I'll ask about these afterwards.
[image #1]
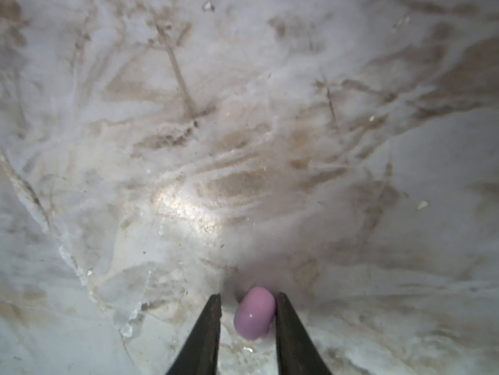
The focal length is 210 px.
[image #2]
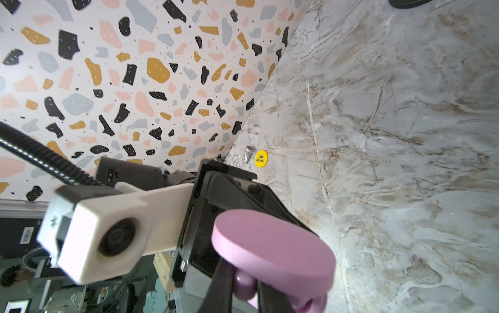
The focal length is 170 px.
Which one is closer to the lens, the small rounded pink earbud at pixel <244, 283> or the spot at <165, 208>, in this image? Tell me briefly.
I'd say the small rounded pink earbud at pixel <244, 283>.

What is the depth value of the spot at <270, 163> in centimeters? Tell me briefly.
About 50.4 cm.

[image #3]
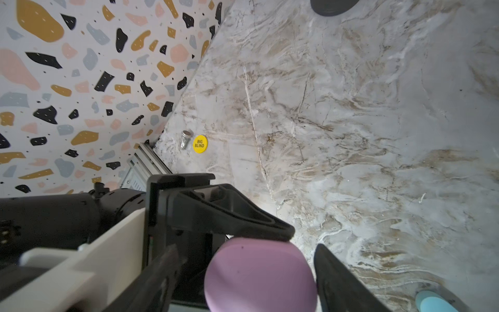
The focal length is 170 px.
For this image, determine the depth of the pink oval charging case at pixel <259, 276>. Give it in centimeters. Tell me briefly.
8.7 cm.

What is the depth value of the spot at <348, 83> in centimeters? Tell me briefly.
The depth is 36.7 cm.

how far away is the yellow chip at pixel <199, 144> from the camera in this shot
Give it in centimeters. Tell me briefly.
Depth: 50.5 cm.

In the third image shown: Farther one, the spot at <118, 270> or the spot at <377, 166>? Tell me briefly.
The spot at <377, 166> lies farther out.

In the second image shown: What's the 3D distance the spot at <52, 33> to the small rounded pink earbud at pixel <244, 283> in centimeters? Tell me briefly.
Straight line: 60.4 cm.

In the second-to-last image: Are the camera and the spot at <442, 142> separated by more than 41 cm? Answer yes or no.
no

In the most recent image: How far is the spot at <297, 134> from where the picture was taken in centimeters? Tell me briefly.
Its depth is about 39.7 cm.

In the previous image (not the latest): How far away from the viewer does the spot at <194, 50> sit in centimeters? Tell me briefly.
Around 51.7 cm.

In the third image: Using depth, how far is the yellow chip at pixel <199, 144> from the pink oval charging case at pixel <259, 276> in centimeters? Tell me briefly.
It comes to 45.0 cm.

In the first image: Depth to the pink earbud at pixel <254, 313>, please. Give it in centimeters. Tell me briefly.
The camera is 8.9 cm from the pink earbud at pixel <254, 313>.

